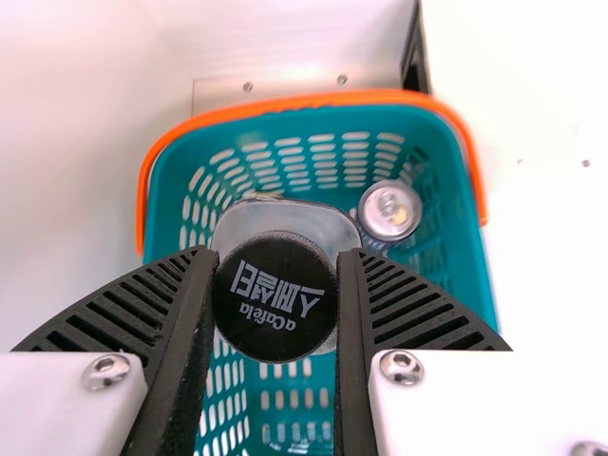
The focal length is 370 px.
How far apart, point to point, are the spot at x=44, y=218 and the black cap at x=275, y=299 in inches? Round it. Don't use digits. Eleven inches
How far apart, point to point, are the spot at x=477, y=28 and the spot at x=605, y=180 in inches? Round it. Don't use digits. Eight inches
How far apart, point to point, are the spot at x=589, y=312 and the spot at x=312, y=189 in inches? Round it. Don't use digits. Twelve inches
How far apart, point to point, are the spot at x=292, y=92 and the spot at x=85, y=41 in inches? Round it. Don't use digits. Eleven inches
